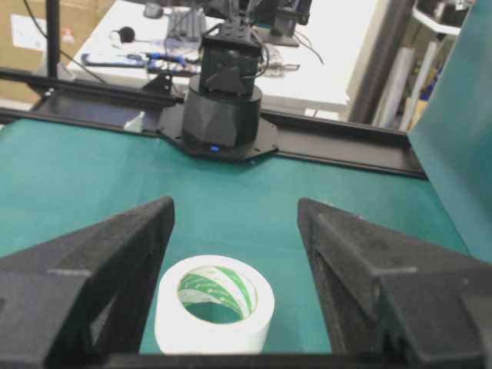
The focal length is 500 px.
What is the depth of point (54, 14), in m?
0.86
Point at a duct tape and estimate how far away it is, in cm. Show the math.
Location: (215, 327)
Opposite edges: (156, 304), (274, 304)
Size in the image = 274 - 156 = 118 px
Physical size: about 10.4 cm
Depth = focal length * physical size / size in the image = 500 * 10.4 / 118 = 44.1 cm
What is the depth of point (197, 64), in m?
1.25
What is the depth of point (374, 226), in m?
0.12
